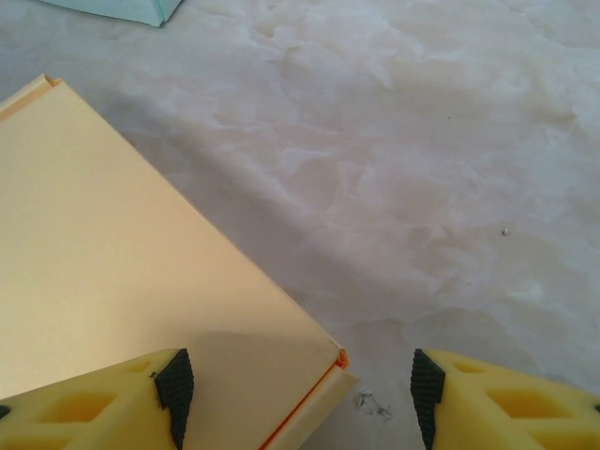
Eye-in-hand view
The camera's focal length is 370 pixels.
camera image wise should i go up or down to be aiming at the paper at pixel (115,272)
Up

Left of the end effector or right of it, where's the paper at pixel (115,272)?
Left

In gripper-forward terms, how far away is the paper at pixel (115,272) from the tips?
About 0.9 in

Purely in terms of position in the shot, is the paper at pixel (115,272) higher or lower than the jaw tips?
Higher

